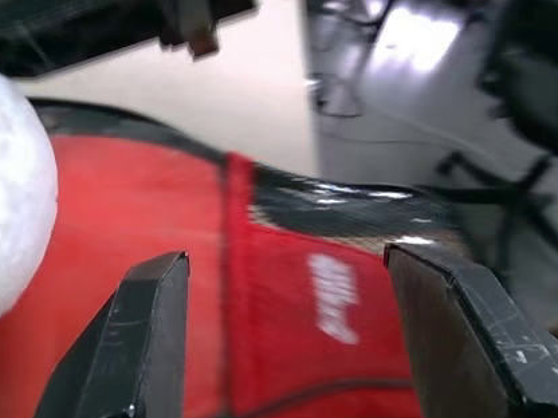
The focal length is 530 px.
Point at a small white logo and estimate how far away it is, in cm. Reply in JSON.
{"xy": [334, 283], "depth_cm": 20.1}
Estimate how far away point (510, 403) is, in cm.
6.2
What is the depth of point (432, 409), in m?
0.08
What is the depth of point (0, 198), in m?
0.13
